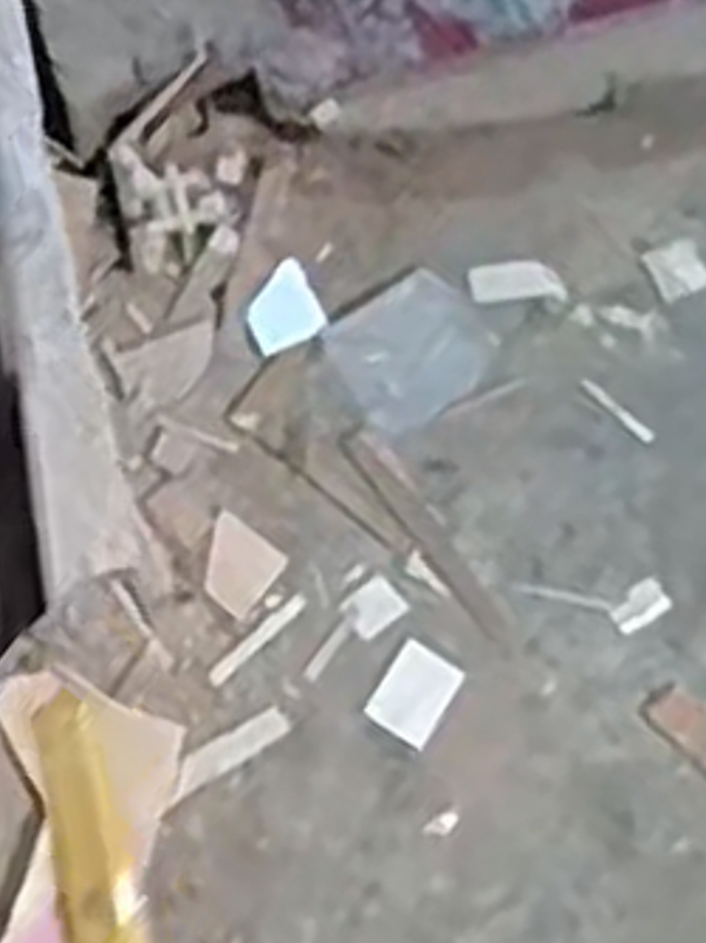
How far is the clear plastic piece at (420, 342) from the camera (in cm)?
130.5
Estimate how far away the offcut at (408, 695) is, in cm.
125.2
